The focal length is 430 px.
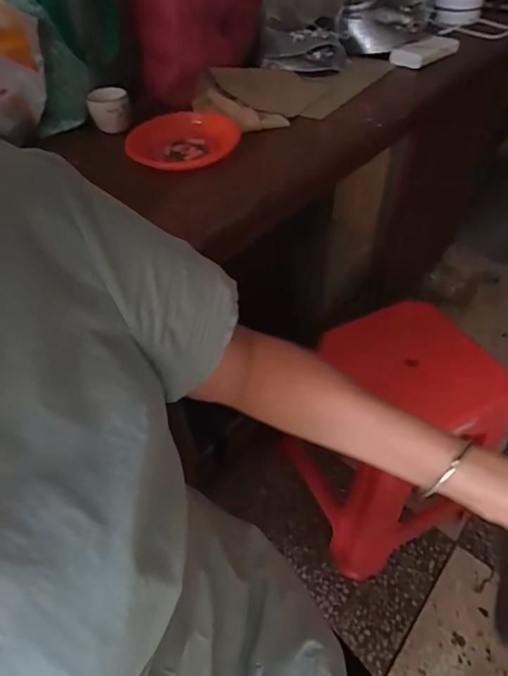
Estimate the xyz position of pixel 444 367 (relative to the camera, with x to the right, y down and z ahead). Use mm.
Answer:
(345, 54, 772)

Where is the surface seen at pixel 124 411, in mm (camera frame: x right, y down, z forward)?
(-64, 36, 210)

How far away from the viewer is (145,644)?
0.693 feet

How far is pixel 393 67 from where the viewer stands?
0.953 metres

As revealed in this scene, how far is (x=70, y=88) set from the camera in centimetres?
66.7

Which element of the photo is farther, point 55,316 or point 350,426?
point 350,426

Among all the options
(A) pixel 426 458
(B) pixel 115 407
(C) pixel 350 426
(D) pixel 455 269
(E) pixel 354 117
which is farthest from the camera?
(D) pixel 455 269

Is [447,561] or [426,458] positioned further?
[447,561]

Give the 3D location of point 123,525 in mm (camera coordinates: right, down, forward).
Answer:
(-60, 87, 197)

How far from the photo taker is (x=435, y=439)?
0.296 metres

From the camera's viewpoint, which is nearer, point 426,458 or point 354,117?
point 426,458

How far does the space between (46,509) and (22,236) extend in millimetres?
116

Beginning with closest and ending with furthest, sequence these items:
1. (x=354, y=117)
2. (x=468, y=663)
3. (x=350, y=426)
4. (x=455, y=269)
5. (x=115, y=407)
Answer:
(x=115, y=407) < (x=350, y=426) < (x=354, y=117) < (x=468, y=663) < (x=455, y=269)

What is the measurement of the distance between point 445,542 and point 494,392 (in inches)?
19.02

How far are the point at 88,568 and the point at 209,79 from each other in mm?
796

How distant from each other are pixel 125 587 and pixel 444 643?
97.5cm

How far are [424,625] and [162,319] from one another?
996 millimetres

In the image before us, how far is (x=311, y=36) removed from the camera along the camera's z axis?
87.7 centimetres

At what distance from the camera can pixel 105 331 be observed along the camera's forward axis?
0.212m

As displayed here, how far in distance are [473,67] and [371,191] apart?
13.46 inches

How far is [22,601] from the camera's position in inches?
6.58

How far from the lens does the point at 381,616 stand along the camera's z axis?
3.017 feet

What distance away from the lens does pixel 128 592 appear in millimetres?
193
